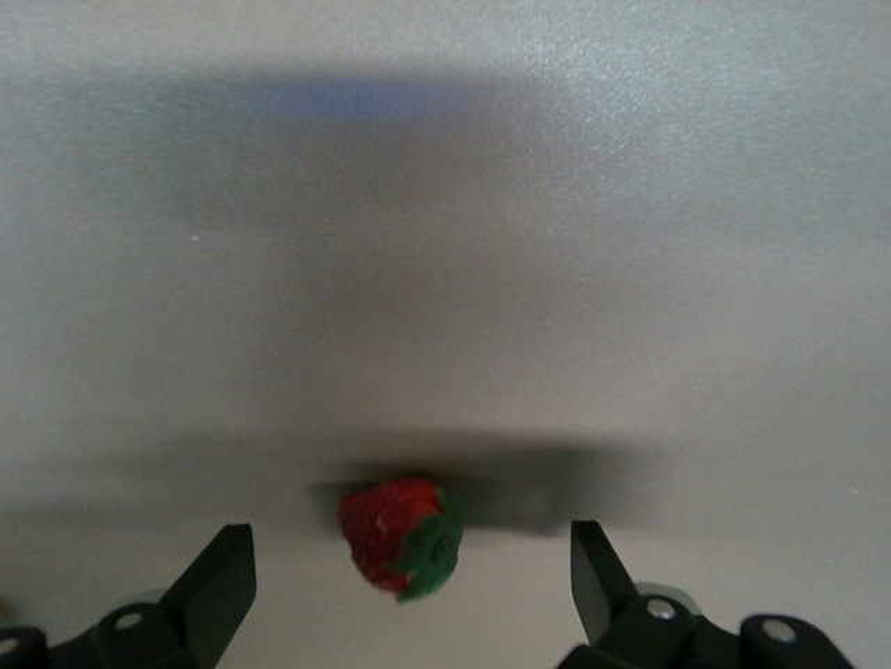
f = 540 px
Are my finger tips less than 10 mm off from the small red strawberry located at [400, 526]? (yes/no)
no
